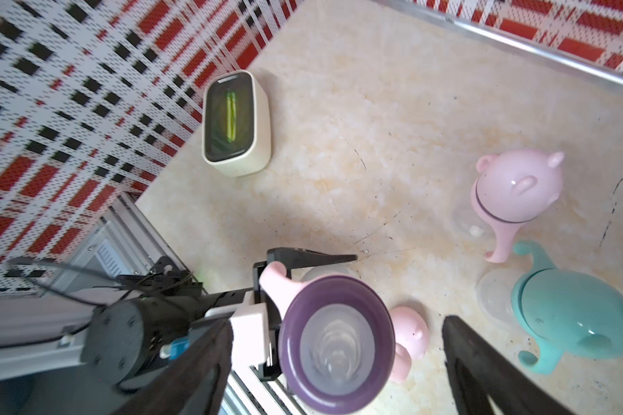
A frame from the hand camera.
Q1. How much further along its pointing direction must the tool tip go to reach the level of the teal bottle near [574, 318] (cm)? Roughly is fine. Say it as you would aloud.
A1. Seven centimetres.

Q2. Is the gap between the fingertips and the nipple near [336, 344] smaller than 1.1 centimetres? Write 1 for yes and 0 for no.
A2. 0

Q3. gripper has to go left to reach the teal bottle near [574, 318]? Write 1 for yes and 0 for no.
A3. 0

